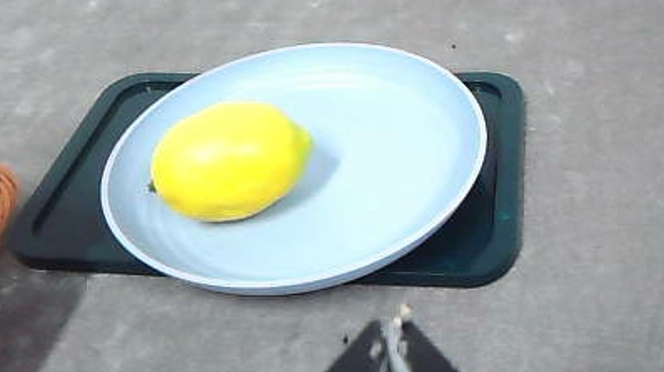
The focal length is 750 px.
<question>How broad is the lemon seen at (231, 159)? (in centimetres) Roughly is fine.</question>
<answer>Maybe 7 centimetres.</answer>
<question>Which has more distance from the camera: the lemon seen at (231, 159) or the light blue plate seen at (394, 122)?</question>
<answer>Looks like the light blue plate.</answer>
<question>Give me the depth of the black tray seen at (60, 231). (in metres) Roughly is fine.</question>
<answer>I'd estimate 0.41 metres.</answer>
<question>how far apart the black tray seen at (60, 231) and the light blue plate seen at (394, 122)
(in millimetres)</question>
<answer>About 191 millimetres apart.</answer>
